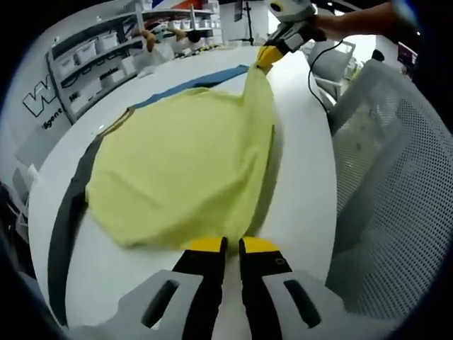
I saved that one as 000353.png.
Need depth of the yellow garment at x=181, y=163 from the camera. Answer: 18.3 centimeters
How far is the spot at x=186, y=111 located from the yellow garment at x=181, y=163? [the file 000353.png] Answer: 13.9 centimeters
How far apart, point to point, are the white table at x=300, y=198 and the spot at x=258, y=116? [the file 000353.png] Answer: 11.4 centimeters
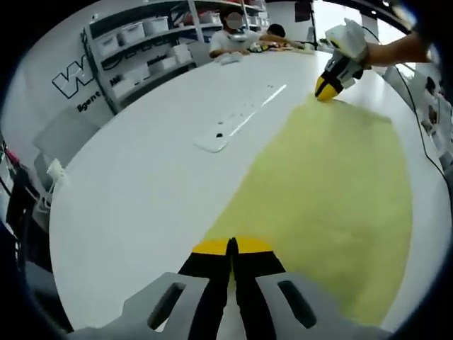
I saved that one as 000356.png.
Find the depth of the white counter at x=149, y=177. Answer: 19.3 centimeters
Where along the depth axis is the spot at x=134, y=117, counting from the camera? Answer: 38.8 centimeters
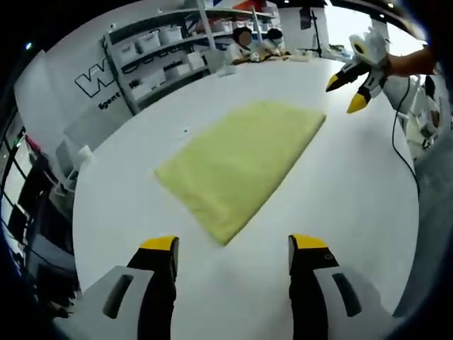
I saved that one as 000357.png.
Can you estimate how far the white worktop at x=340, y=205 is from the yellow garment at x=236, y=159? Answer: 18.7 centimeters
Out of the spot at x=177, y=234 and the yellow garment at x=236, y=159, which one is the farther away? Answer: The yellow garment at x=236, y=159
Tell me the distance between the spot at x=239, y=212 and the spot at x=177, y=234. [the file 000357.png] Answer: 9.7 centimeters
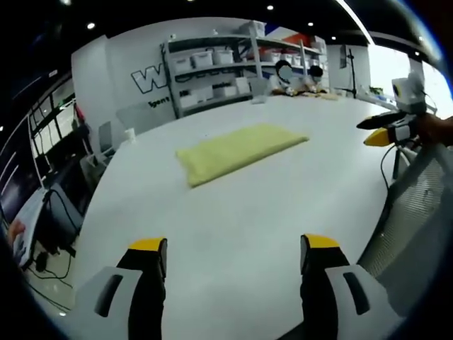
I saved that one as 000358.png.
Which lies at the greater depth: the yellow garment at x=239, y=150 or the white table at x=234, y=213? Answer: The yellow garment
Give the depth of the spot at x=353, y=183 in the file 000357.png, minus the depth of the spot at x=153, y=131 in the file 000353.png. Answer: -6.2 centimeters
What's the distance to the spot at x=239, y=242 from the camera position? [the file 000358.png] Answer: 18.7 centimeters
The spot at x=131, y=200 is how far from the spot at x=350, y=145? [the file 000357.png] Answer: 46.6 centimeters
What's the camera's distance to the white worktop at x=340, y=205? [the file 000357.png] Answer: 16.5 centimeters
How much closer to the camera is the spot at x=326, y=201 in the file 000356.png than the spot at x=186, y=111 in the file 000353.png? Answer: 15.0 centimeters
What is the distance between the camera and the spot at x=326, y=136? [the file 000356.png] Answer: 18.0 centimeters
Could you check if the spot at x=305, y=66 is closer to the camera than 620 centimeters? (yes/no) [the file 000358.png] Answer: Yes
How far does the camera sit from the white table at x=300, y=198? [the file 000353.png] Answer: 14.1 centimeters
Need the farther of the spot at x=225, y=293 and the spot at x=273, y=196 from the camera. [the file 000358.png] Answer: The spot at x=273, y=196
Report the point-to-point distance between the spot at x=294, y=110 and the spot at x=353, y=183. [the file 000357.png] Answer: 24.1 centimeters
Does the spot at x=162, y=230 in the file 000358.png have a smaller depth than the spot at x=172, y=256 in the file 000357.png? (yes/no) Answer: No
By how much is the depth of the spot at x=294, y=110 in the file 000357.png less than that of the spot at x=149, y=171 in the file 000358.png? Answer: 6.4 centimeters
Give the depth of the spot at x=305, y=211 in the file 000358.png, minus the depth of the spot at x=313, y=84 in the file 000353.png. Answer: -14.7 centimeters
